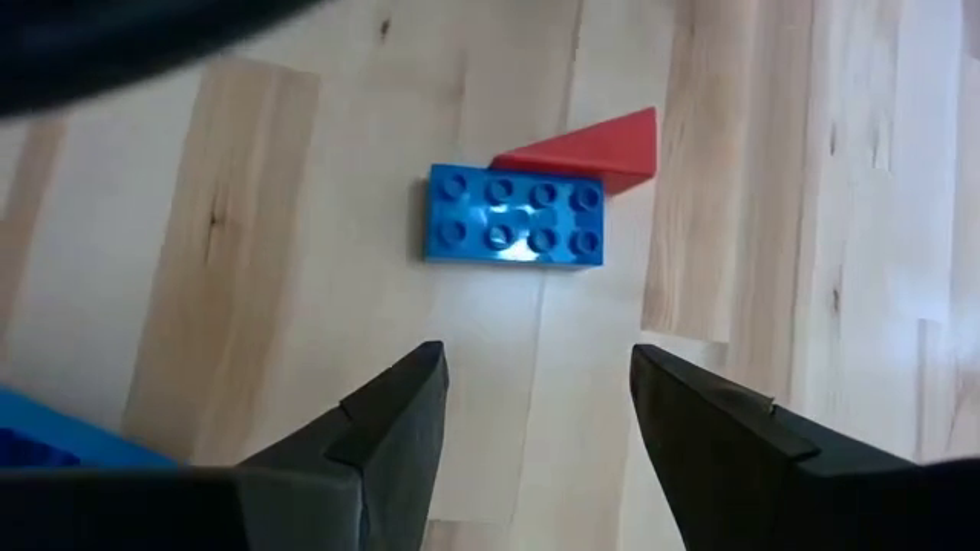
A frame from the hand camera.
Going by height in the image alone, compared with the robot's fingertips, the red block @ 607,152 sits higher.
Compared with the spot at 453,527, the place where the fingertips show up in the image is higher.
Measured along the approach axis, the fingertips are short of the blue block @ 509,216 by 7.8cm.
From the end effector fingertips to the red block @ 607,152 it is 10.0cm.
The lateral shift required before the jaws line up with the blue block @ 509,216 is 0.7cm to the left.
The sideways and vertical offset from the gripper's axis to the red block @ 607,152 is 2.9cm to the right and 3.5cm up.
